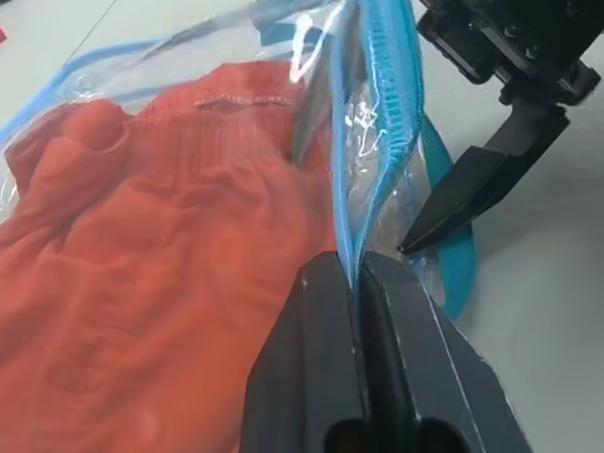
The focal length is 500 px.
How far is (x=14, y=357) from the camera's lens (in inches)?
6.10

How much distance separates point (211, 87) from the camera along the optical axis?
7.80 inches

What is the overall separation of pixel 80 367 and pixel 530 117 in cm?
18.0

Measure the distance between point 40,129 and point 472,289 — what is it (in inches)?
7.49

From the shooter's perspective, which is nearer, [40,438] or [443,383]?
[443,383]

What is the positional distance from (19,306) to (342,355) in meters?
0.140

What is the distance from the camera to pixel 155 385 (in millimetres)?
140

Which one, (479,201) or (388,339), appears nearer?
(388,339)

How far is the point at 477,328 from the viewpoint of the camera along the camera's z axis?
0.172 meters

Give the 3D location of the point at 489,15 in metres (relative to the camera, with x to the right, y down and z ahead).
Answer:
(0.058, -0.066, 0.155)

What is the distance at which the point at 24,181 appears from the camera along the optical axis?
0.685ft

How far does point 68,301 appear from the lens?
0.163 m

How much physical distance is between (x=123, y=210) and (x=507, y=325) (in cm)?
14.3

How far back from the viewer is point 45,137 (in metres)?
0.204

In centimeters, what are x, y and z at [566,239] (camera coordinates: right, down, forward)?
(10.0, 0.5, 18.7)

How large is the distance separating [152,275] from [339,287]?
10.8 centimetres

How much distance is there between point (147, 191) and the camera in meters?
0.186

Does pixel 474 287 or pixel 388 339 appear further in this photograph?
pixel 474 287

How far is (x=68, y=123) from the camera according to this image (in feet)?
0.650

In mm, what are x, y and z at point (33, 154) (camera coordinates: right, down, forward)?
(-114, -30, 207)

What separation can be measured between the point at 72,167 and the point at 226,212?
6.5 centimetres
